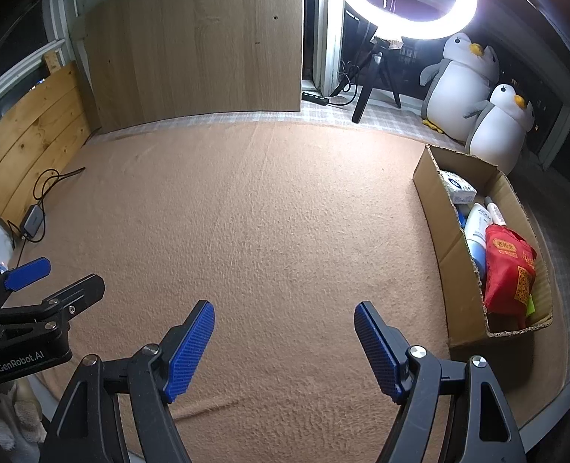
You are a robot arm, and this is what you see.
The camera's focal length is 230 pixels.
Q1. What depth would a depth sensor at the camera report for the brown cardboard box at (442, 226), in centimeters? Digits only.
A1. 22.0

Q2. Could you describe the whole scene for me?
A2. A wide tabletop with a plain brown surface fills most of the view, and its middle is empty. A cardboard box holding a red packet, a white bottle and other items sits on the right, with two penguin plushies and a glowing ring light behind it. Black robotic grippers with blue pads reach in from the bottom, and part of another black device with blue tips shows at the left edge.

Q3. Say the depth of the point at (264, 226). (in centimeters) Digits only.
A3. 26.2

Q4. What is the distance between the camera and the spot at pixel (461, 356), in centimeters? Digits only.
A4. 16.3

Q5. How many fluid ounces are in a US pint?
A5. 16 fluid ounces

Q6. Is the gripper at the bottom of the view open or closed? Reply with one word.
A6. Open

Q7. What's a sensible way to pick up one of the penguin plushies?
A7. Squeeze its soft body gently.

